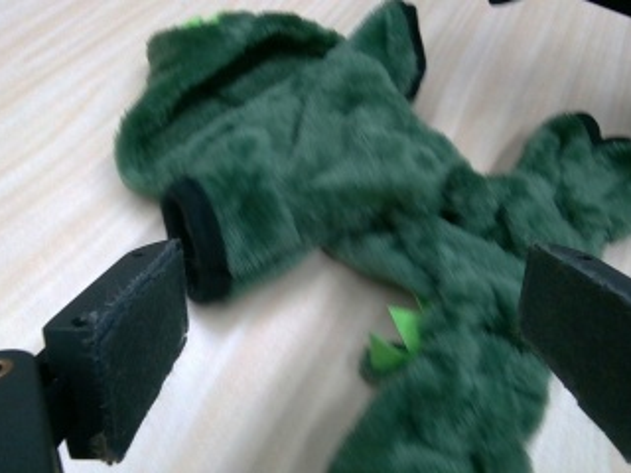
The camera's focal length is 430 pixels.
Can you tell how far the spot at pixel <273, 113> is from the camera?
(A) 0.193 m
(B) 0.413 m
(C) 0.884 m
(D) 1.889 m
(A)
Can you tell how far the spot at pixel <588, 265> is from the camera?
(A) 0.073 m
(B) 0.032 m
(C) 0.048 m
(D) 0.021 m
(A)
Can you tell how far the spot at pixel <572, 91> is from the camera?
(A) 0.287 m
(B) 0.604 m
(A)
